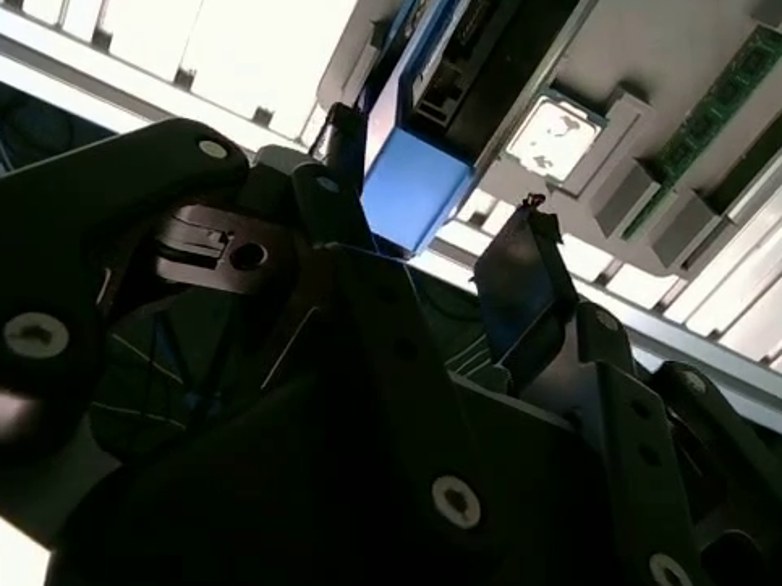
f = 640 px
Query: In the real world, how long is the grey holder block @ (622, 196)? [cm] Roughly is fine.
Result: The estimate for the length of the grey holder block @ (622, 196) is 3 centimetres.
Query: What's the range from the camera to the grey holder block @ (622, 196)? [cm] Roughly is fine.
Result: From where the picture was taken, the grey holder block @ (622, 196) is about 30 centimetres away.
